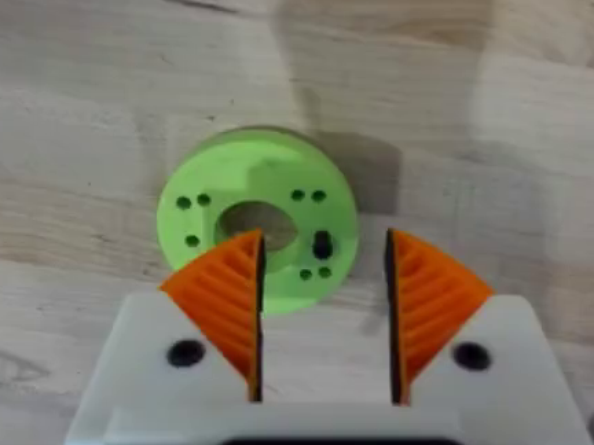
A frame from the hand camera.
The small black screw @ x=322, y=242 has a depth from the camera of 21.5 centimeters.
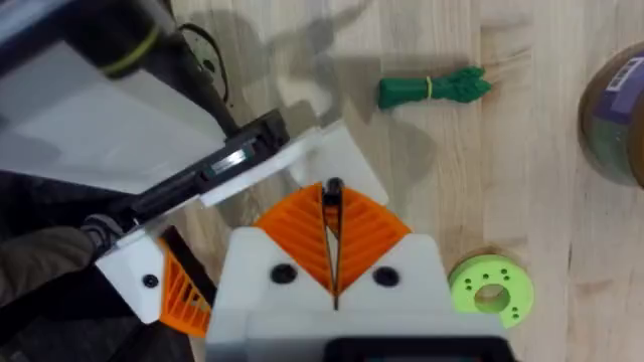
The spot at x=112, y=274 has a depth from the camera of 22.5 centimeters.
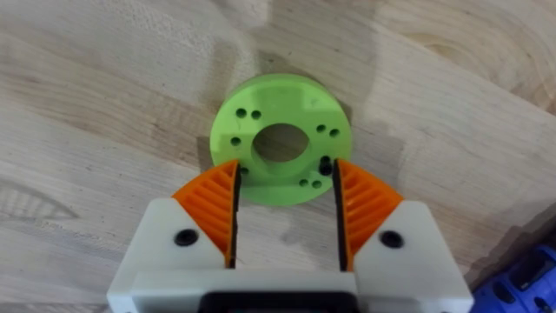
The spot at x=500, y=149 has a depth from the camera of 22.2 centimeters.
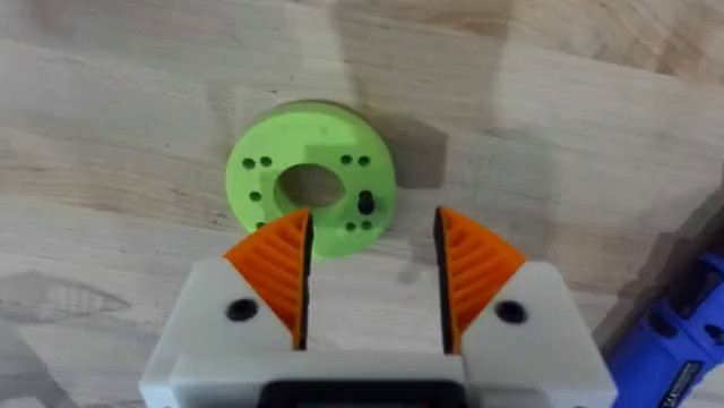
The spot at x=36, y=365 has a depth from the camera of 32.2 centimeters.
